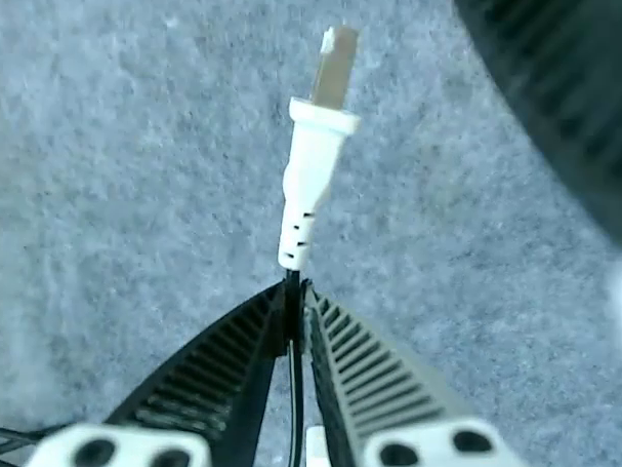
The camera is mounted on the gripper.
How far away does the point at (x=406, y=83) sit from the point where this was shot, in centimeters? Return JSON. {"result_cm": 14.6}
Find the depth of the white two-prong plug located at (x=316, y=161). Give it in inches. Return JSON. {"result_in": 4.4}
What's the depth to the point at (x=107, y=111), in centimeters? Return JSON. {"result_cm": 15.0}
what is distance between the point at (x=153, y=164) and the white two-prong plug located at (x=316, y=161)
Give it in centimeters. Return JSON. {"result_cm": 7.1}
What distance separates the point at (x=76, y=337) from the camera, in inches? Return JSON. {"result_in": 7.6}
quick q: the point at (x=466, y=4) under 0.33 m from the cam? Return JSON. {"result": true}
